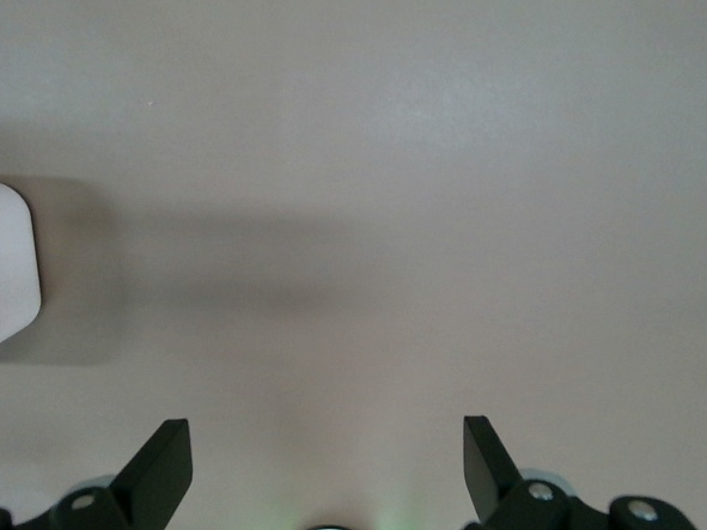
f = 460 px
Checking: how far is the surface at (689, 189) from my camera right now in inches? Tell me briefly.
Looks like 21.8 inches.
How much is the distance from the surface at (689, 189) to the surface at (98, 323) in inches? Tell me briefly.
approx 30.6 inches
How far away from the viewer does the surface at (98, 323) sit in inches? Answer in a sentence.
I'd say 24.7 inches.
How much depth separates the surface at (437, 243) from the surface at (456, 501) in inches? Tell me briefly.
by 3.5 inches
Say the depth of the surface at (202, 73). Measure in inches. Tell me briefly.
Looks like 21.4 inches.
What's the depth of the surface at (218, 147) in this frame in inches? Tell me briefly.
22.2 inches, roughly.
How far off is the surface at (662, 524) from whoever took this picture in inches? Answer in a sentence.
It's 3.6 inches away.
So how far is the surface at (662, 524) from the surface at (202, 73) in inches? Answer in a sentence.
The distance is about 22.9 inches.
